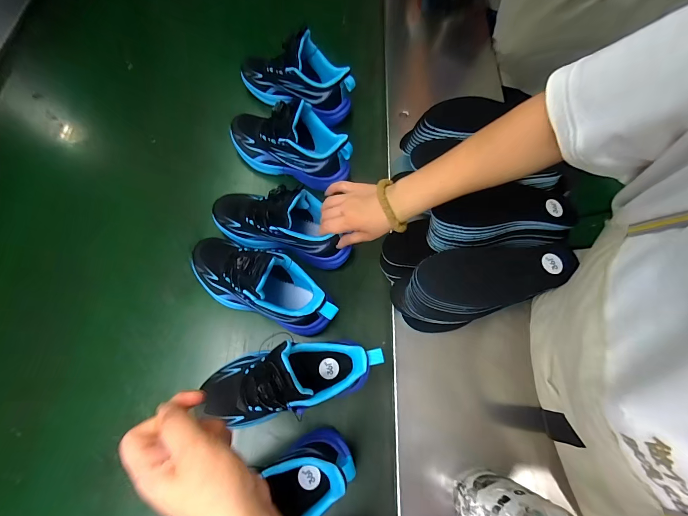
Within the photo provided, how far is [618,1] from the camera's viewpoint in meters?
0.50

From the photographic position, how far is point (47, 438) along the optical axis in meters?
0.42

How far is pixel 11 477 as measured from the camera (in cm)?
39.6

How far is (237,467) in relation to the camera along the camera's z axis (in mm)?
204

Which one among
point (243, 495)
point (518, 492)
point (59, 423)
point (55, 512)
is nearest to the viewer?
point (243, 495)

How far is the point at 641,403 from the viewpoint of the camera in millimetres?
187

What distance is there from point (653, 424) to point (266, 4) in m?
1.09

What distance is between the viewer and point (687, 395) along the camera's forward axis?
0.545 feet

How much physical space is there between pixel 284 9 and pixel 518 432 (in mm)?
1095

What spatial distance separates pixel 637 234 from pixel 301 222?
1.329 ft

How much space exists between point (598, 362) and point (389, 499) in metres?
0.33

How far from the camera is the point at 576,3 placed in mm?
516

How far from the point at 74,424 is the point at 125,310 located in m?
0.16

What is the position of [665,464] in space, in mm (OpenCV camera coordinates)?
(177, 114, 174)

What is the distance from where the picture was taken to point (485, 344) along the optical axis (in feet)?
1.65

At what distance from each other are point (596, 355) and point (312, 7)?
997 millimetres

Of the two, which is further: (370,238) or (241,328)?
(241,328)

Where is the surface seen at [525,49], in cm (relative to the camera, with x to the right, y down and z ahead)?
(34.3, -39.3, 59.6)

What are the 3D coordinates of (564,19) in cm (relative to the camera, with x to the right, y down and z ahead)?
(37.4, -40.4, 53.5)

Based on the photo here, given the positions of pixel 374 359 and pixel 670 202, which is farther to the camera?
pixel 374 359

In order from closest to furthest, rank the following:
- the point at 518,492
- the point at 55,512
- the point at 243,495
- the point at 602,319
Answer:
the point at 243,495, the point at 602,319, the point at 518,492, the point at 55,512

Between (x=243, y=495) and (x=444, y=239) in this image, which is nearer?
(x=243, y=495)

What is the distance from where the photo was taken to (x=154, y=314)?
1.552 feet
